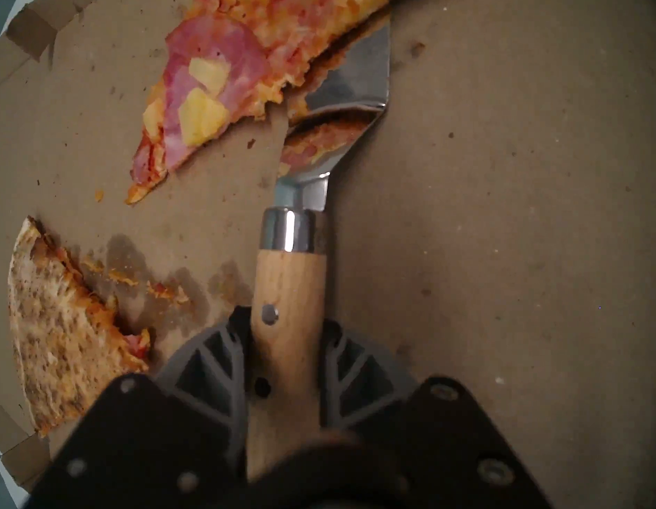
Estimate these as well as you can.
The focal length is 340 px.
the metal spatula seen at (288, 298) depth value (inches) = 4.1
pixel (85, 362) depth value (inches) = 7.2
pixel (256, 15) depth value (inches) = 4.6
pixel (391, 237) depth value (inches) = 4.6
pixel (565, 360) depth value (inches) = 3.7
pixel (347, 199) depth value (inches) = 4.8
